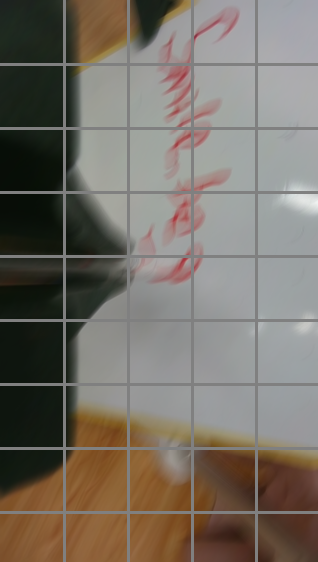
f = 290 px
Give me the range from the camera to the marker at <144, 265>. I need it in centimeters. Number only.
15.9

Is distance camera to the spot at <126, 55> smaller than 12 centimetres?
nope

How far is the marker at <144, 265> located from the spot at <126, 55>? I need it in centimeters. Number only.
22.8

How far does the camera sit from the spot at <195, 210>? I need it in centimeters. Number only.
21.9

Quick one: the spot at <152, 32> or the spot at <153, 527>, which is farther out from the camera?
spot at <153, 527>

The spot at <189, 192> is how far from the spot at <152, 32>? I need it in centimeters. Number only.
15.2

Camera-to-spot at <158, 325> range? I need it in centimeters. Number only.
22.8

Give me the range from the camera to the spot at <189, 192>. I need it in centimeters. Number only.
22.2

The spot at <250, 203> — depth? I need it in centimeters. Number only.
19.9

